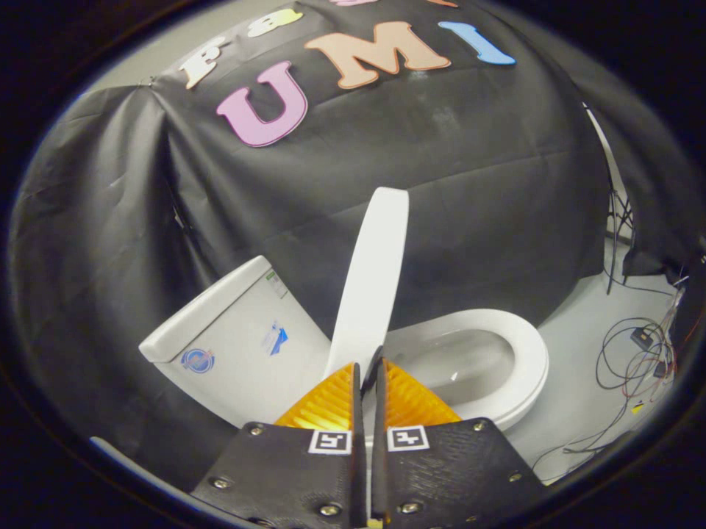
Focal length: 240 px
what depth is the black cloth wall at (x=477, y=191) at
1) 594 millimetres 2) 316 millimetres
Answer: 1) 594 millimetres
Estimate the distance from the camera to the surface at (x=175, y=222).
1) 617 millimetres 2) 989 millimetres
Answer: 1) 617 millimetres
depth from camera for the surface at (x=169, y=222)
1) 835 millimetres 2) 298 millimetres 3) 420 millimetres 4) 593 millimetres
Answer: 4) 593 millimetres
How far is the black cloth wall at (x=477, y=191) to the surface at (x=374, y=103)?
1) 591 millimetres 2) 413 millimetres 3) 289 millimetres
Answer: 2) 413 millimetres
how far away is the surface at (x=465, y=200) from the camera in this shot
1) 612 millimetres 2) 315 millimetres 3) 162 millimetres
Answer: 1) 612 millimetres
